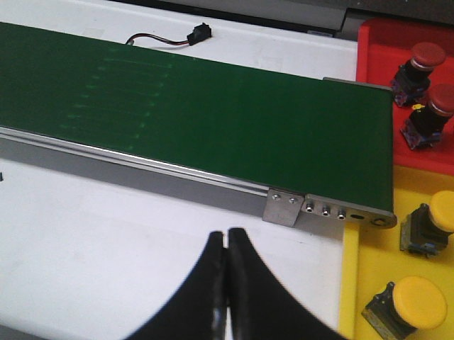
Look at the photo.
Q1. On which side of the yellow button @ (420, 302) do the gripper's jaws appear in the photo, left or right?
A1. left

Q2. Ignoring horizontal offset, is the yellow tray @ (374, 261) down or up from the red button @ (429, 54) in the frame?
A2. down

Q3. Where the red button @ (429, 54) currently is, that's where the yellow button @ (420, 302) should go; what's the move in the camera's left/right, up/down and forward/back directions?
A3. right by 3.6 inches / up by 8.9 inches / forward by 5.7 inches

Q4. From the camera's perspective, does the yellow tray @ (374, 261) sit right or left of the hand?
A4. right

